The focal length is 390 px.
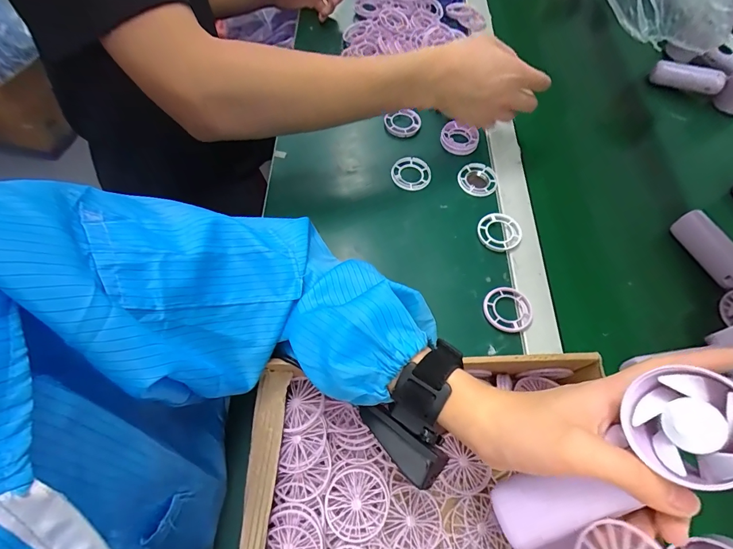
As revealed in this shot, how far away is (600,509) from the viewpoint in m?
0.212

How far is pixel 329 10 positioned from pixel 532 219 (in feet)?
1.820

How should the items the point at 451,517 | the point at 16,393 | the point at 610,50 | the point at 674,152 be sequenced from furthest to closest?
the point at 610,50 > the point at 674,152 > the point at 451,517 > the point at 16,393

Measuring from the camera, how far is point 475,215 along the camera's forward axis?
500mm

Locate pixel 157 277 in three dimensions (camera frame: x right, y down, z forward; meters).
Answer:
(-0.127, 0.002, 0.234)

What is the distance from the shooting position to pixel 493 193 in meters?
0.519

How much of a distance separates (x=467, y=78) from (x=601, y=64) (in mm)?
1293

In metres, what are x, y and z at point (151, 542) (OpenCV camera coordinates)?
(-0.135, 0.169, 0.244)

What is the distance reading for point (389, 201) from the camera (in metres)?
0.523

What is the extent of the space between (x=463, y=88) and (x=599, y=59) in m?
1.293

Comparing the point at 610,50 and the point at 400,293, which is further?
the point at 610,50

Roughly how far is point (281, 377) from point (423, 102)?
338 mm

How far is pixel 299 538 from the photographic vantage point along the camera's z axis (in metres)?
0.294

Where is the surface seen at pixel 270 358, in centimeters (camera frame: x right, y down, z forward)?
(-7.8, 6.8, 31.4)

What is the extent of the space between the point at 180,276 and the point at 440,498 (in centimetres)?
28.4

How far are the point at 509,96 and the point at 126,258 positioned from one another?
0.446 meters

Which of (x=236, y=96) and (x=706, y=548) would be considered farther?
(x=236, y=96)

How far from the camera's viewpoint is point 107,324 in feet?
0.584

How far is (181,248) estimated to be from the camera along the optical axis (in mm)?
252

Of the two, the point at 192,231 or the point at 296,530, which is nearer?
the point at 192,231

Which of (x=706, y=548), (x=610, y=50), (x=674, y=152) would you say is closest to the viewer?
(x=706, y=548)

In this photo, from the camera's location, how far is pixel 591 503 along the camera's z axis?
21.5 cm

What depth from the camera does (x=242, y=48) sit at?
1.194ft
